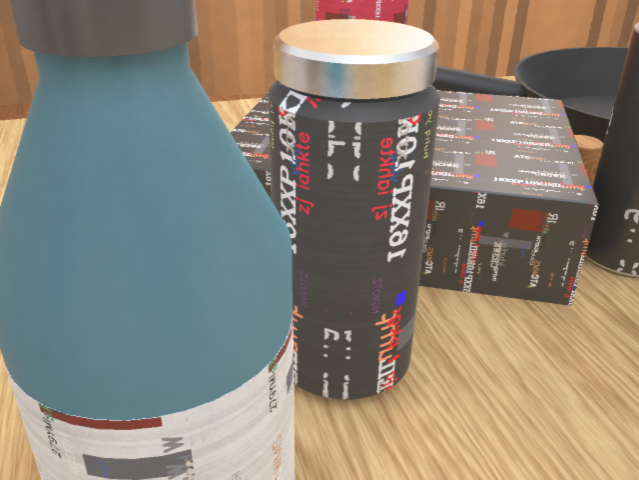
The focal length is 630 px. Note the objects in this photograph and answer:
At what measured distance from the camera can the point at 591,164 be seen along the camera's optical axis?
43.1 centimetres

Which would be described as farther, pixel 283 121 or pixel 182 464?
pixel 283 121

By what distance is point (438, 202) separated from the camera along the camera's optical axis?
31.7 centimetres

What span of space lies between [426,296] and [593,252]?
0.341 ft

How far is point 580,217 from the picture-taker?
1.002 ft

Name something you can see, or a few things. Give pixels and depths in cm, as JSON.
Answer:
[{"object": "jar", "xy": [353, 194], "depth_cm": 21.4}]

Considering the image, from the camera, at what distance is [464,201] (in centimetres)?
31.4

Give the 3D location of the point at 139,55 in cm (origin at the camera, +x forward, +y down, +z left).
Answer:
(10.2, -3.0, 2.9)

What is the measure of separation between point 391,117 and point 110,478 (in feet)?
0.44

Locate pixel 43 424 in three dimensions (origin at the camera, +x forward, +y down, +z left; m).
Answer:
(0.122, 0.036, 0.054)

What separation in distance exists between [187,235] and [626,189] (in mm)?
290

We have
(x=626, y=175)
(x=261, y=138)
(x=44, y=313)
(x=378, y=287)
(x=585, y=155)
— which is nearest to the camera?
(x=44, y=313)

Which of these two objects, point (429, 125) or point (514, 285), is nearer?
point (429, 125)

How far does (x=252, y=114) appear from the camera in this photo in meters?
0.40

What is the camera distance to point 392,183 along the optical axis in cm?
21.6

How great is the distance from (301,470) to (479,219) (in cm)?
15.3

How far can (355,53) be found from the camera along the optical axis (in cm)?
19.7

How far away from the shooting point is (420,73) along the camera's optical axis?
204 mm
